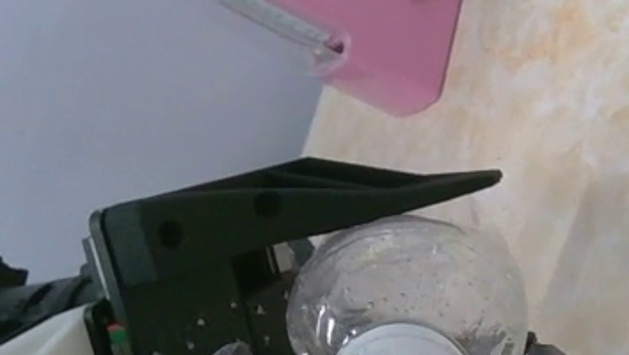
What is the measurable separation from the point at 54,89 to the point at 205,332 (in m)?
0.562

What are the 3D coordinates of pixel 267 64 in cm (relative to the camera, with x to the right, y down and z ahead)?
(-4.3, -10.9, 77.9)

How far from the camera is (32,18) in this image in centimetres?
72.1

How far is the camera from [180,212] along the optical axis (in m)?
0.212

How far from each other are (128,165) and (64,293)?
516mm

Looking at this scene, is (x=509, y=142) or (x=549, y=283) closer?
(x=549, y=283)

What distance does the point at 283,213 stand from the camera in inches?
9.03

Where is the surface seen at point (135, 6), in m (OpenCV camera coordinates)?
(-0.158, -0.153, 0.739)

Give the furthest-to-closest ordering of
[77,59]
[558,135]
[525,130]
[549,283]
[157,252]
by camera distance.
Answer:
[77,59] > [525,130] > [558,135] > [549,283] > [157,252]

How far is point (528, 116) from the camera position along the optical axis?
396 millimetres

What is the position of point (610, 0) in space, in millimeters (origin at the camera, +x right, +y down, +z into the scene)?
(139, -83, 355)

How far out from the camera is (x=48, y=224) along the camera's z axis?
76.6 cm

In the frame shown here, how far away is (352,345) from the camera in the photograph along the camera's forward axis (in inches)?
6.07

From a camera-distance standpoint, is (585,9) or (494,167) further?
(494,167)

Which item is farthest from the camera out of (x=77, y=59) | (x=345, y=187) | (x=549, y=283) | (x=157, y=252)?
(x=77, y=59)

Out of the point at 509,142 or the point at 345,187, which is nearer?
the point at 345,187

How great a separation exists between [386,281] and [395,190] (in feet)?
0.181

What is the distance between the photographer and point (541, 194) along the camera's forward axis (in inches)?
14.43

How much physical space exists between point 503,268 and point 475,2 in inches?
12.55

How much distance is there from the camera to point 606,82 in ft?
1.120

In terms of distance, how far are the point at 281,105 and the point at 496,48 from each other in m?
0.372

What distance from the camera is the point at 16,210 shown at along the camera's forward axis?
0.755m

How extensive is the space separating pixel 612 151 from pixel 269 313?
0.171 metres
